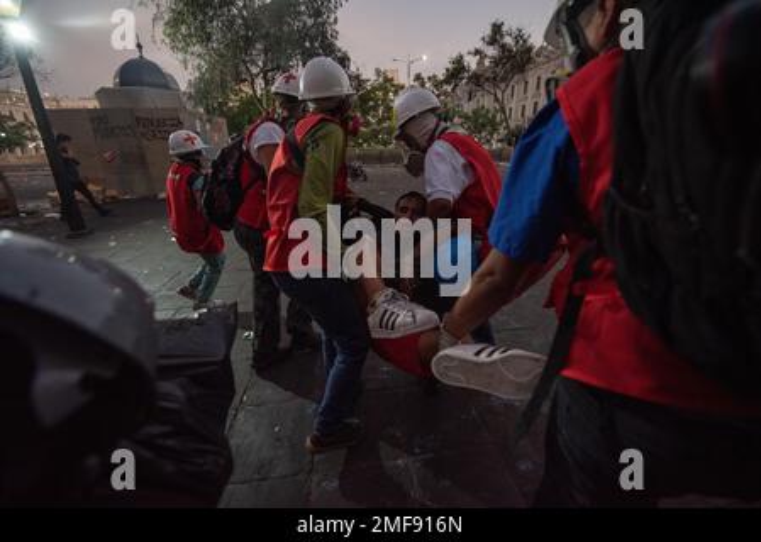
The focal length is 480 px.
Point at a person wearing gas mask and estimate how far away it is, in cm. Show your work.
Pixel: (258, 227)
Endpoints: (268, 366), (275, 82)
Apparent size = √((275 − 268)² + (366 − 82)²) = 284 px
Real size ≈ 151.4 cm
Distance = focal length × real size ÷ apparent size = 480 × 151.4 ÷ 284 = 255.9 cm
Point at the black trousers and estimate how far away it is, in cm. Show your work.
Pixel: (268, 297)
Endpoints: (243, 224), (277, 348)
Apparent size = √((277 − 243)² + (348 − 224)²) = 129 px
Real size ≈ 71.9 cm
Distance = focal length × real size ÷ apparent size = 480 × 71.9 ÷ 129 = 267.5 cm
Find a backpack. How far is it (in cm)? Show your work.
Pixel: (229, 182)
Endpoints: (214, 224), (261, 119)
Apparent size = √((261 − 214)² + (224 − 119)²) = 115 px
Real size ≈ 61.2 cm
Distance = focal length × real size ÷ apparent size = 480 × 61.2 ÷ 115 = 255.4 cm
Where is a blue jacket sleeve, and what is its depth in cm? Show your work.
Pixel: (538, 190)
Endpoints: (519, 259), (556, 102)
Apparent size = √((556 − 519)² + (259 − 102)²) = 161 px
Real size ≈ 37.3 cm
Distance = focal length × real size ÷ apparent size = 480 × 37.3 ÷ 161 = 111.2 cm
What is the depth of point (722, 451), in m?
1.033
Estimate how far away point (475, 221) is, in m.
2.039
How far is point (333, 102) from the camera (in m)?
1.892
